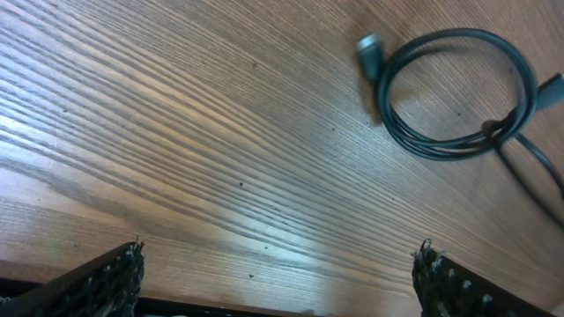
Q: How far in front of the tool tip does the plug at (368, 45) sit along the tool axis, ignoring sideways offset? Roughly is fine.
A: Roughly 19 centimetres ahead of the tips.
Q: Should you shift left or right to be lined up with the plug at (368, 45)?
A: Right, no doubt.
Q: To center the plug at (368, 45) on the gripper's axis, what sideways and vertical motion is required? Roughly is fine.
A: Go 7 centimetres to the right and 5 centimetres up.
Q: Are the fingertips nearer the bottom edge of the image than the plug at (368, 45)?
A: Yes.
